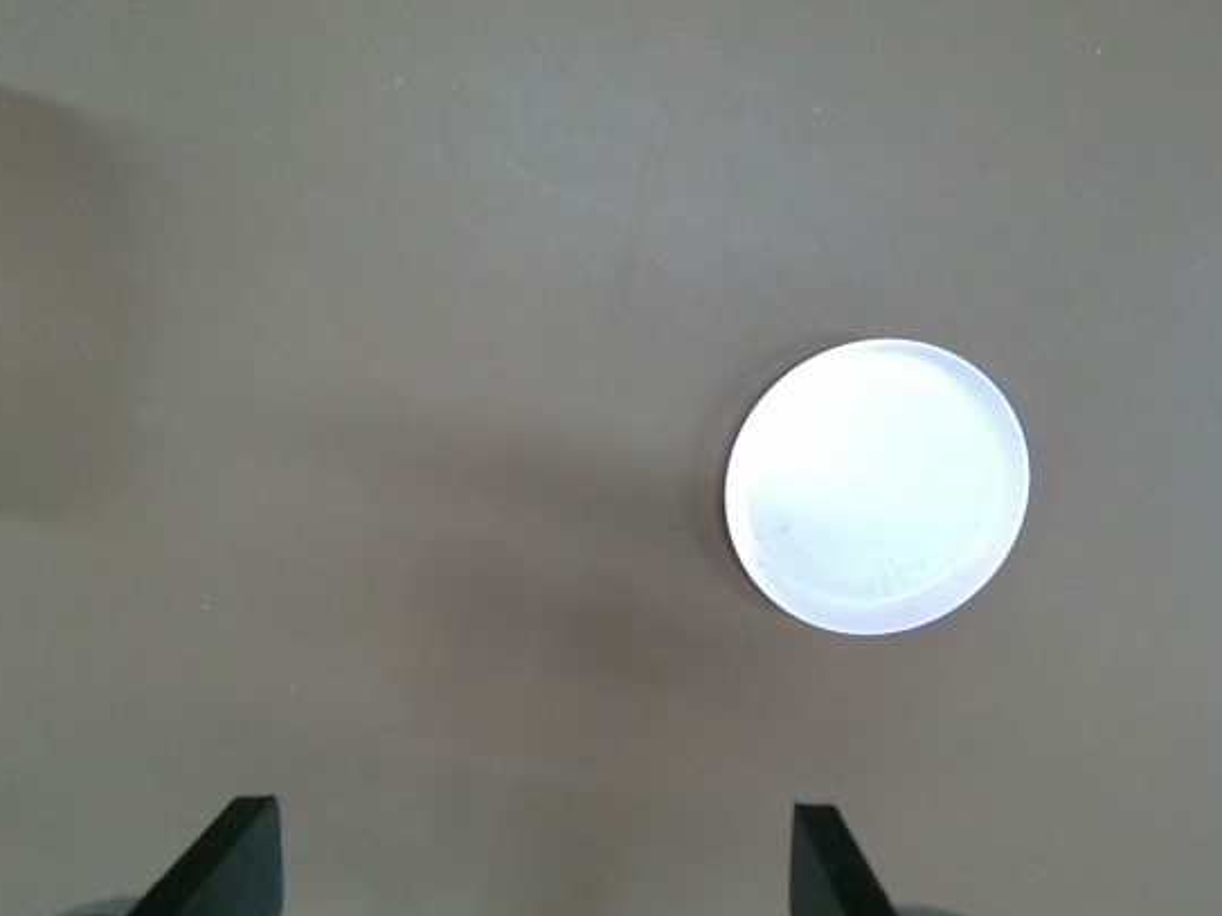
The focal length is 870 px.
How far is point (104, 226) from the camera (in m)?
0.520
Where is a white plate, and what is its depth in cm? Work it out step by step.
Pixel: (878, 476)
Opposite edges: (725, 487), (1027, 487)
Apparent size = 1027 - 725 = 302 px
Real size: about 18.6 cm
Depth = focal length * real size / apparent size = 870 * 18.6 / 302 = 53.6 cm
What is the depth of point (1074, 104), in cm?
49.5
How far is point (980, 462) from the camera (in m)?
0.539
